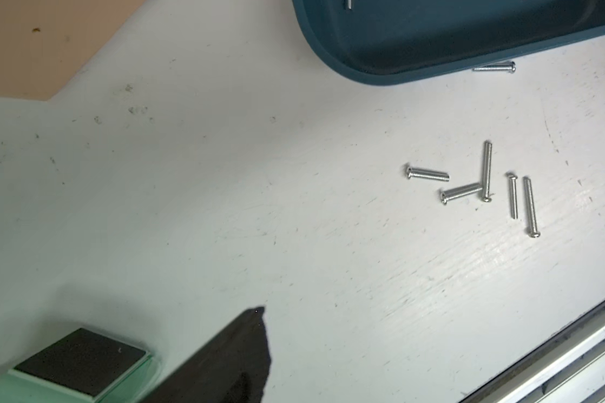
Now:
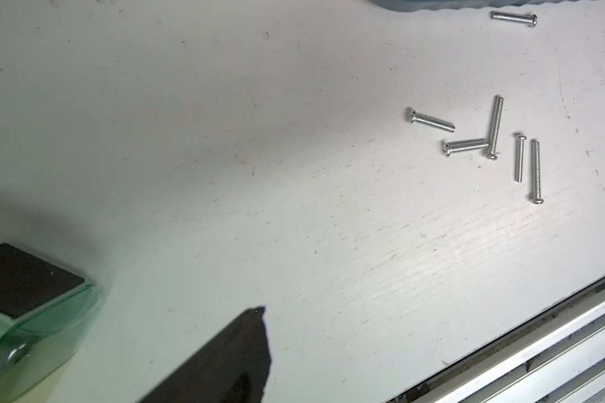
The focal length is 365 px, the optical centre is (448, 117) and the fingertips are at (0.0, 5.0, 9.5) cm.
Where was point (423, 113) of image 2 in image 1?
[419, 168]
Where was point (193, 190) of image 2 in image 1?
[226, 263]
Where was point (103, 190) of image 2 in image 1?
[153, 272]
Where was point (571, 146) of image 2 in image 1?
[562, 178]
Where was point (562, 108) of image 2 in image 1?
[550, 143]
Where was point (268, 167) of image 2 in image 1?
[287, 235]
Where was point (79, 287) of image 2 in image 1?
[142, 359]
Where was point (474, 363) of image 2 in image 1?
[492, 390]
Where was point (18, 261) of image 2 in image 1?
[92, 344]
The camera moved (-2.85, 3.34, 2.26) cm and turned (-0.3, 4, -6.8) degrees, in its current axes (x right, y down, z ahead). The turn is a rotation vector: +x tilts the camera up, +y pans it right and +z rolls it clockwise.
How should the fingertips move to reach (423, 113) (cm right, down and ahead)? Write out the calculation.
Same point in image 1: (419, 168)
Lens distortion: small, but non-square pixels can throw off triangulation
Depth ≈ 25.6 cm
Right of the camera = (x − centre x) × depth / focal length = (423 − 448) × 25.6 / 365 = -1.8 cm
Down from the camera = (y − centre y) × depth / focal length = (113 − 117) × 25.6 / 365 = -0.3 cm
From the fingertips = (right, down, depth) − fingertips = (-1.8, -0.3, 25.6) − (0.0, 5.0, 9.5) = (-1.8, -5.3, 16.1) cm
Is that point where the fingertips would close? no
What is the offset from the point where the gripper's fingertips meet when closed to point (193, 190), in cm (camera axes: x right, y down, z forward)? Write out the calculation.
Same point in image 1: (226, 263)
Lens distortion: small, but non-square pixels can throw off triangulation
Depth ≈ 22.2 cm
Right of the camera ≈ -15.5 cm
Down from the camera ≈ 4.2 cm
From the fingertips = (right, down, depth) − fingertips = (-15.5, 4.2, 22.2) − (0.0, 5.0, 9.5) = (-15.5, -0.8, 12.7) cm
Is that point where the fingertips would close? no
